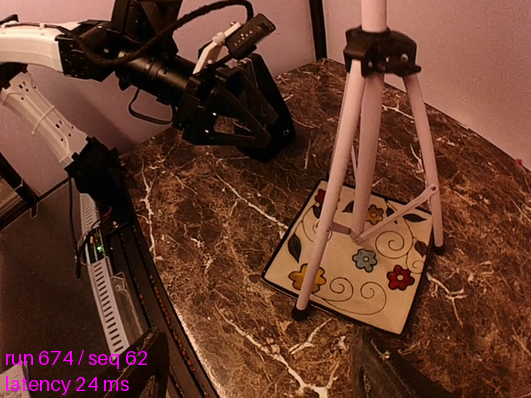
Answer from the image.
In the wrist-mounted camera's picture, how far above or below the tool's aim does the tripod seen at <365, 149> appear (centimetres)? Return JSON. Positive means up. {"up_cm": 2.0}
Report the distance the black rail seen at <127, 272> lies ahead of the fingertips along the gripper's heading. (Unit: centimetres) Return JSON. {"estimate_cm": 28.6}
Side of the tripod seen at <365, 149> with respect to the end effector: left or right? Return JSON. {"estimate": "right"}
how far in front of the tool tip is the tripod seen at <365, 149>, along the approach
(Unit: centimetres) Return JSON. {"estimate_cm": 18.9}
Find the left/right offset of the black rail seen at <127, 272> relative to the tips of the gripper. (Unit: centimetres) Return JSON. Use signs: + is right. {"right_cm": -22.7}
